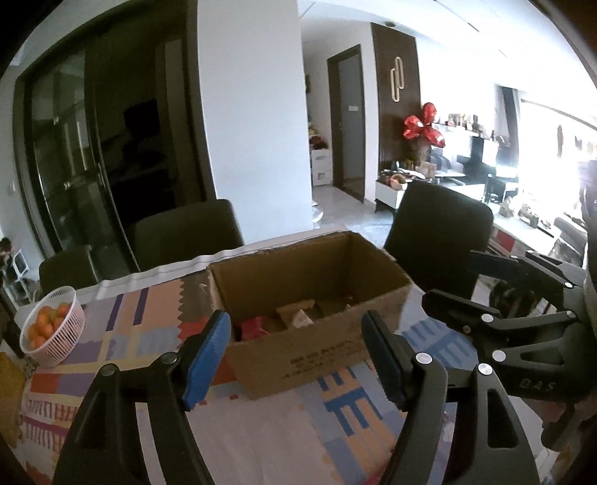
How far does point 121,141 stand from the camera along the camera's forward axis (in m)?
1.04

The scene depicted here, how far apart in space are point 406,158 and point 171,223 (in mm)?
2656

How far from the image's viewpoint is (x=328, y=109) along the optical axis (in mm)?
3006

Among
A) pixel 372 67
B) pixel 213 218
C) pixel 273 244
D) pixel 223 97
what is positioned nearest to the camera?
pixel 273 244

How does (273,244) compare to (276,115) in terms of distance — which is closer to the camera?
(273,244)

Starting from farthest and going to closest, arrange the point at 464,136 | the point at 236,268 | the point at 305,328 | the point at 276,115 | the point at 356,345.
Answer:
1. the point at 464,136
2. the point at 276,115
3. the point at 236,268
4. the point at 356,345
5. the point at 305,328

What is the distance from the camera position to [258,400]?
0.28 meters

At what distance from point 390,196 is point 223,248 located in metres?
2.03

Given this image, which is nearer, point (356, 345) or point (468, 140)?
point (356, 345)

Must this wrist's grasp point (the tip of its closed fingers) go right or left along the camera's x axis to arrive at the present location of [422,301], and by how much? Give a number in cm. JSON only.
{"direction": "right", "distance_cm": 8.0}

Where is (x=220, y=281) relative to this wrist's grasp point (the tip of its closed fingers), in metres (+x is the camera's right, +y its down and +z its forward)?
(-0.111, 0.006, 0.194)

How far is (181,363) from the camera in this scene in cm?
7.4

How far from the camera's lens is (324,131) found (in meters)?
3.33

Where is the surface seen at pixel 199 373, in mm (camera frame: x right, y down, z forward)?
(-38, 47, 76)

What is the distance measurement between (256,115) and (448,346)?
4.387 feet

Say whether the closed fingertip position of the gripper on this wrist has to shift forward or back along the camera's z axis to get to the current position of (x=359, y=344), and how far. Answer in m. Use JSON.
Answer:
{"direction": "forward", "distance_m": 0.148}

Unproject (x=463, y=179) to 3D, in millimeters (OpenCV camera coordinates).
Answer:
(2538, -1126, 2666)

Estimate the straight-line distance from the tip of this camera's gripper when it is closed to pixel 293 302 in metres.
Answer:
0.27

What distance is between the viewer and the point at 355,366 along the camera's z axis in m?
0.32

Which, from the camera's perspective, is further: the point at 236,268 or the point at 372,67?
the point at 372,67

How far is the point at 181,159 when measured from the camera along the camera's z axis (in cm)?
125.7

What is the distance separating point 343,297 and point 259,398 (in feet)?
0.79

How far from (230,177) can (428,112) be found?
2.44m

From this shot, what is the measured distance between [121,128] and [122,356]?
1.46m

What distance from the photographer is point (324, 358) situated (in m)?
0.27

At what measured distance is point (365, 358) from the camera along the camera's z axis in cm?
32.1

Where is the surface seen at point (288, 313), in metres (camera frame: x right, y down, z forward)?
(-0.012, 0.102, 0.384)
